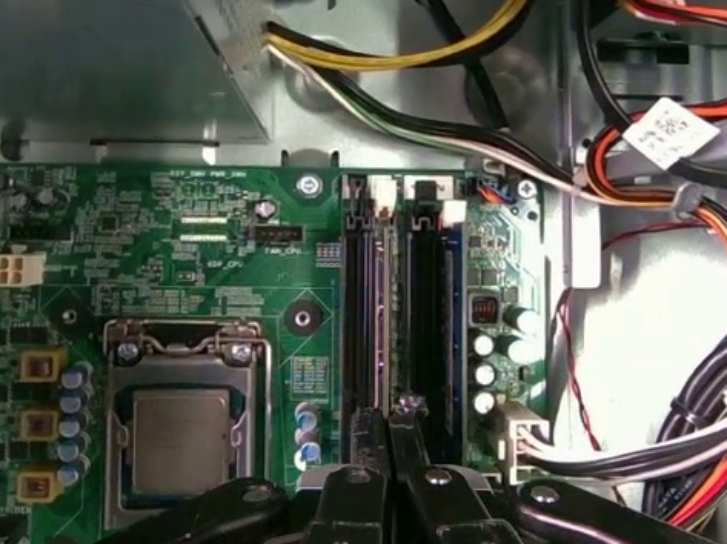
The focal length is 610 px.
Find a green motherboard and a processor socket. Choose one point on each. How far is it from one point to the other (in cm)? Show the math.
Green motherboard: pixel (168, 235), depth ~ 20.0 cm
Processor socket: pixel (183, 435), depth ~ 19.0 cm
Gap across the image ~ 6.2 cm
Depth gap = 20.0 - 19.0 = 1.0 cm
Straight-line distance = sqrt(gap across the image**2 + depth gap**2) = sqrt(6.2**2 + 1.0**2) = 6.3 cm
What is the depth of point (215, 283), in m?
0.199
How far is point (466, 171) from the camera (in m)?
0.204
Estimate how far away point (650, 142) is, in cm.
14.1
